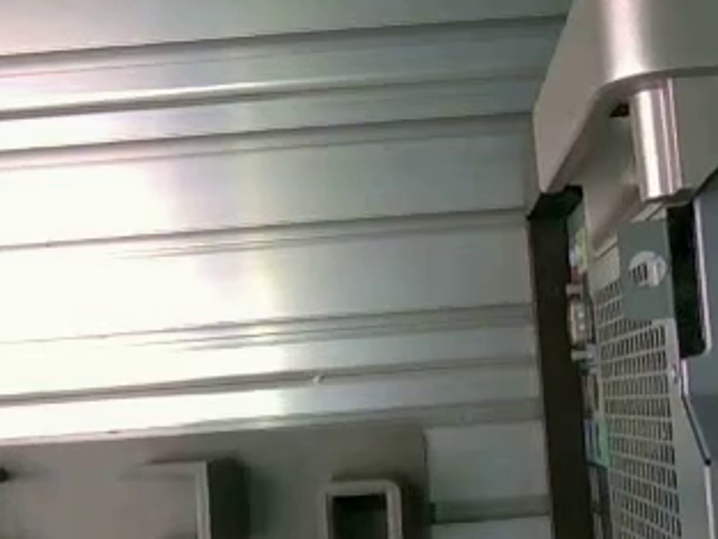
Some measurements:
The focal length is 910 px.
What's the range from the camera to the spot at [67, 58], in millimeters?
About 400 mm.
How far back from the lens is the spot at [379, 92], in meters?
About 0.385 m.
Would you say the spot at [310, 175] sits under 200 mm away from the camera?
No.
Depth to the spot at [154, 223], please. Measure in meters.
About 0.386 m.
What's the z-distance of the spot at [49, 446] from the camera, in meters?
About 0.371 m.
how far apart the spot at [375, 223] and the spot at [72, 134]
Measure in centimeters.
About 13.0 cm.
